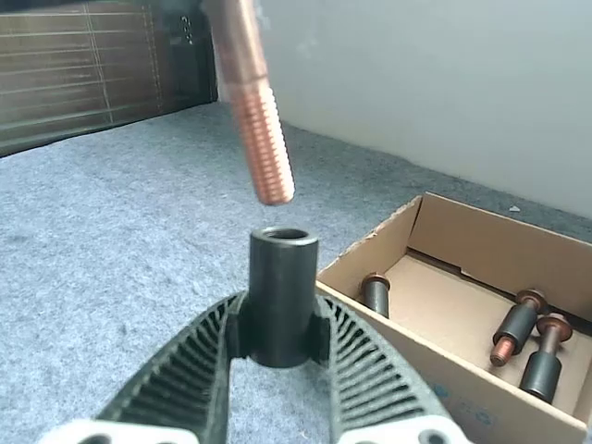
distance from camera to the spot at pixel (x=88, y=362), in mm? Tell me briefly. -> From the viewpoint of this photo, the spot at pixel (x=88, y=362) is 264mm away.
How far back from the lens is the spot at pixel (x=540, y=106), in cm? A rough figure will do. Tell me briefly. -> In this image, the depth of the spot at pixel (x=540, y=106) is roughly 41cm.
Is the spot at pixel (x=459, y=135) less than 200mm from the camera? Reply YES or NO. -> NO
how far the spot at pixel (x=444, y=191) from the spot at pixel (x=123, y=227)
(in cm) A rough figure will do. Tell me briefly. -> Going straight from the spot at pixel (x=444, y=191) to the spot at pixel (x=123, y=227) covers 33cm.
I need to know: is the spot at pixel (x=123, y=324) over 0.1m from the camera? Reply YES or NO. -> YES
